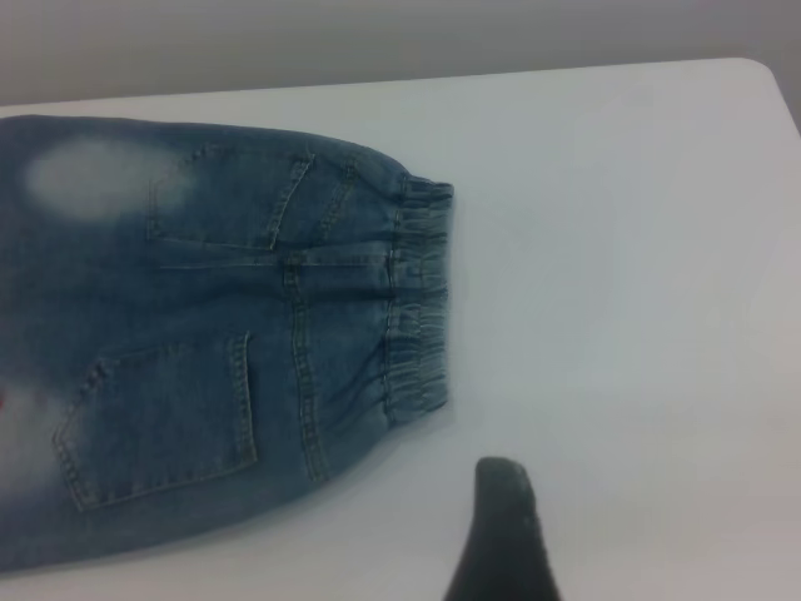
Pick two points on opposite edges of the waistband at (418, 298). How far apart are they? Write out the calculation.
True span ≈ 3.7 cm
Edge pixels: (393, 298), (445, 300)
Span in pixels = sqrt((445 - 393)^2 + (300 - 298)^2) = 52 px
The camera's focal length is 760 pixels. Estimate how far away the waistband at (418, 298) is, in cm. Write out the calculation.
Distance from the camera = focal length * true span / span in pixels = 760 * 3.7 / 52 = 54.1 cm
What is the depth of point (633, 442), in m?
0.486
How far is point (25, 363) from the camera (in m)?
0.548
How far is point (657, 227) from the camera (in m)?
0.594
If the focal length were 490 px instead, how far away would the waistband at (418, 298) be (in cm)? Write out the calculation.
Distance from the camera = focal length * true span / span in pixels = 490 * 3.7 / 52 = 34.9 cm
